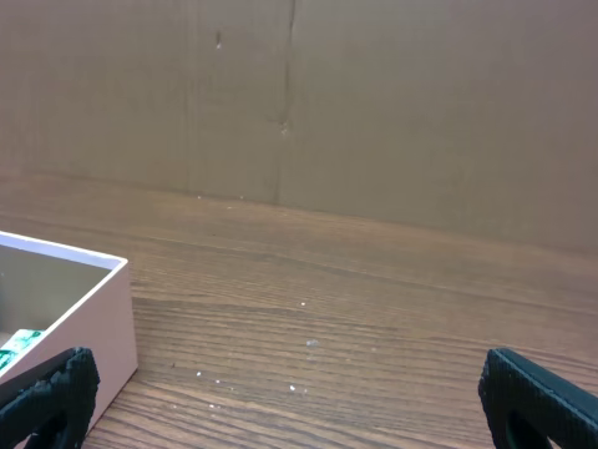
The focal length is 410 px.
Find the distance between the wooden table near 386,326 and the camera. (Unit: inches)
I'd say 15.9 inches.
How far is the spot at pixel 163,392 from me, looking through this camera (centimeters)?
Close to 30.5 centimeters.
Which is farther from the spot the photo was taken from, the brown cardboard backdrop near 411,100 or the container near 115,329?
It would be the brown cardboard backdrop.
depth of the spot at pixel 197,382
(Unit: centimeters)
Estimated at 31.7 centimeters.
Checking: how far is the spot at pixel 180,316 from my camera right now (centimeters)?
The depth is 38.4 centimeters.
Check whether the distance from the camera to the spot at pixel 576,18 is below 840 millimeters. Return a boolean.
true
